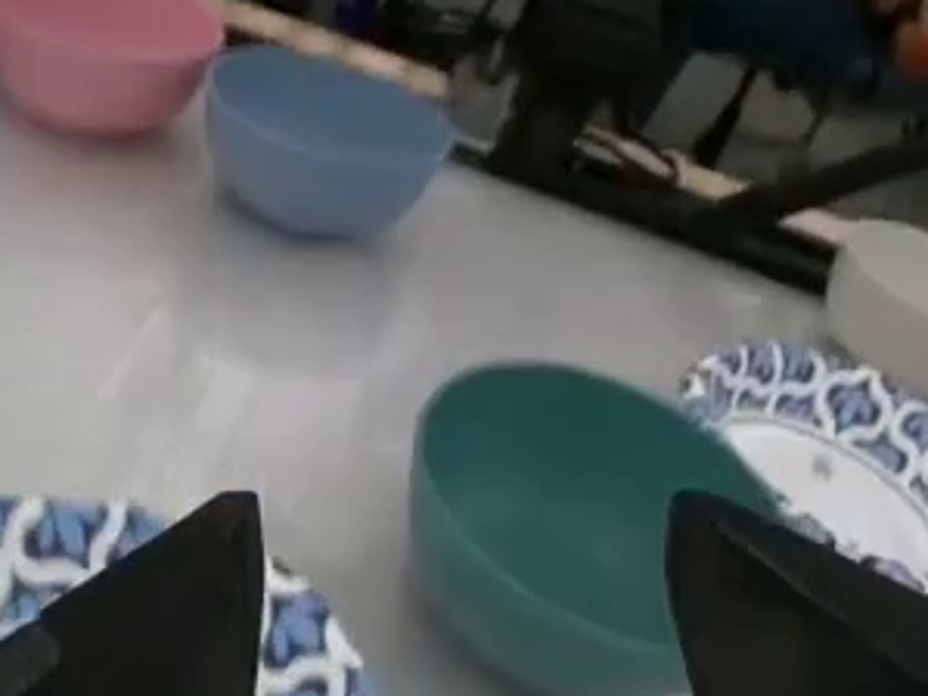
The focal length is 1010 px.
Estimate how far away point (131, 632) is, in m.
0.073
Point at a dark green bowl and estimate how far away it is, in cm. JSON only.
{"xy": [554, 455], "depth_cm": 45.4}
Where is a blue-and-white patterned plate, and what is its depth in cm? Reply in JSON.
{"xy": [876, 467], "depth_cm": 59.6}
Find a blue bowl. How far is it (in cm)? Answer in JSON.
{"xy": [311, 181], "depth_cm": 58.2}
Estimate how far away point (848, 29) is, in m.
2.074
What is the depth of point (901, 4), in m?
2.046
